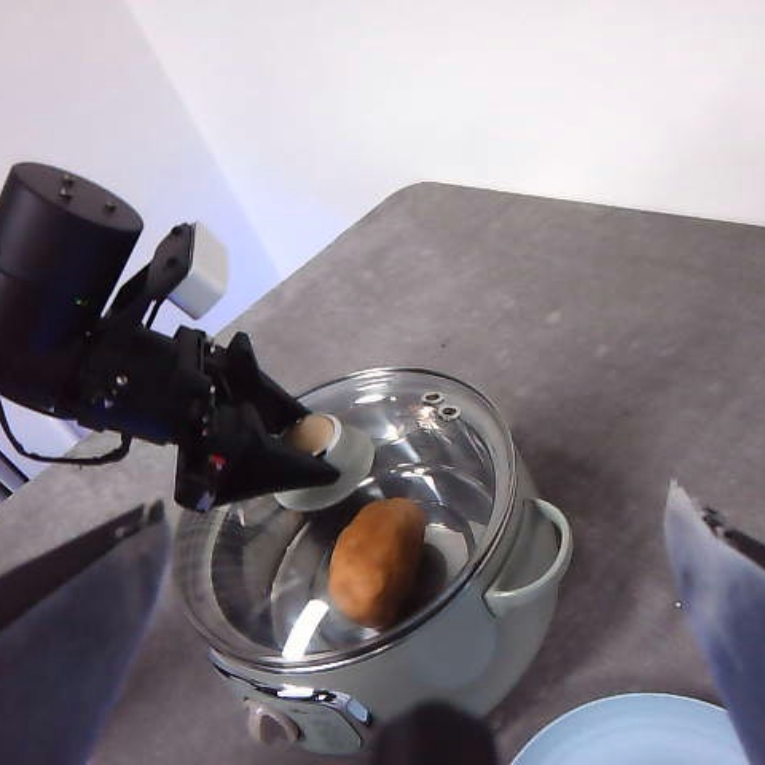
1. Would the orange-brown potato at <376, 553> make it through a 0.13 metres-wide passage? Return a boolean.
True
2. Compute the real length of the orange-brown potato at <376, 553>. In metres, please.
0.087 metres
3. The orange-brown potato at <376, 553> and the lid at <254, 557>: distance, in metres?
0.102 metres
